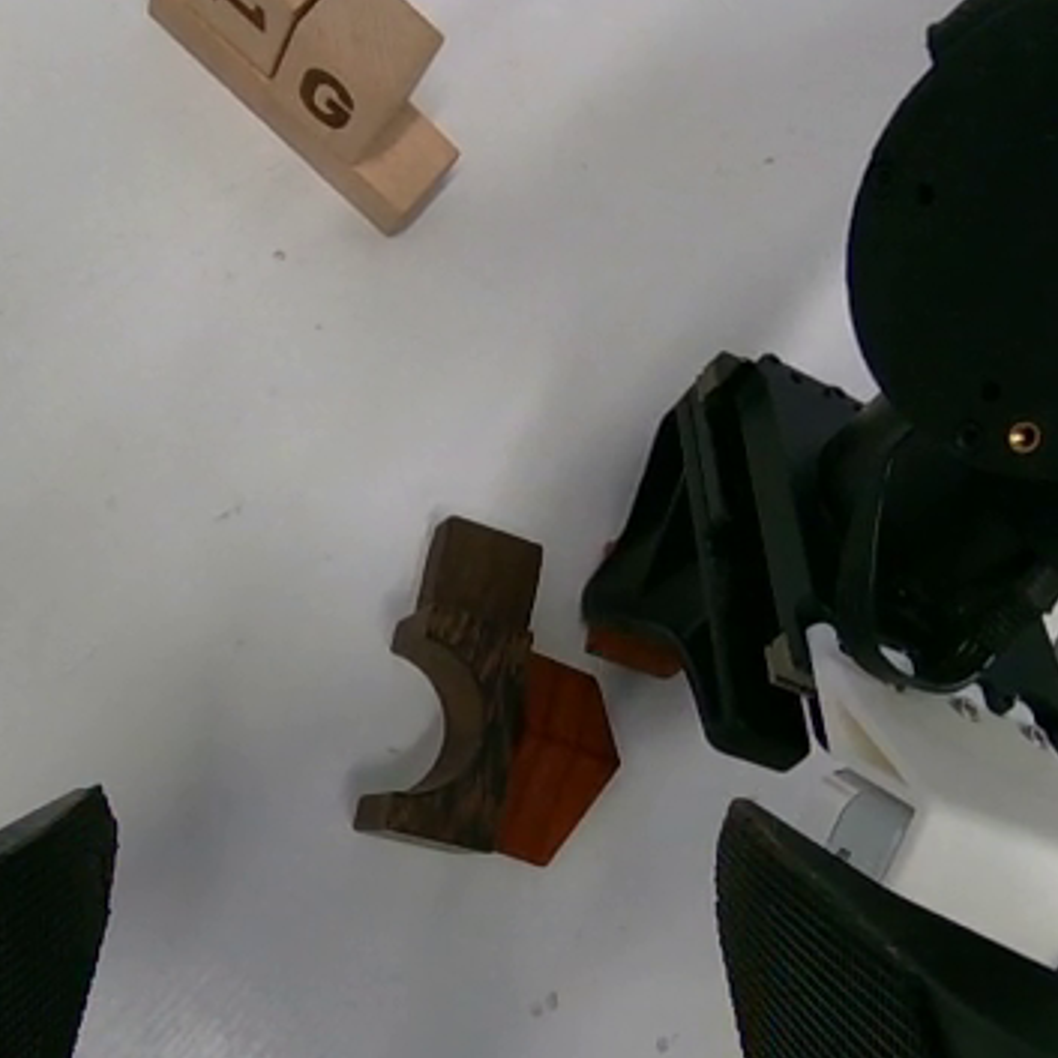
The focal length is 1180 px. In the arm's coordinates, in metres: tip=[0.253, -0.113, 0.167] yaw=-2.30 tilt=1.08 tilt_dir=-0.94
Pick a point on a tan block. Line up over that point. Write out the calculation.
Tan block: pixel (361, 46)
Spot straight below the gripper: (203, 845)
Offset right in the picture ≈ 0.023 m
Offset up in the picture ≈ 0.202 m
Picture right, in the arm's axes = (cos(yaw), sin(yaw)) = (cos(-2.30), sin(-2.30)) = (-0.666, -0.746)
Picture up, in the arm's axes = (-sin(yaw), cos(yaw)) = (0.746, -0.666)
Move = offset right · picture right + offset up · picture up = 0.023 · (-0.666, -0.746) + 0.202 · (0.746, -0.666) = (0.135, -0.152) m
Target = tip + move = (0.253, -0.113) + (0.135, -0.152) = (0.388, -0.265) m
Length of the move = √(0.135² + (-0.152)²) = 0.203 m
Lined up to begin with (within 0.02 m)? 0.203 ≥ 0.02, so no
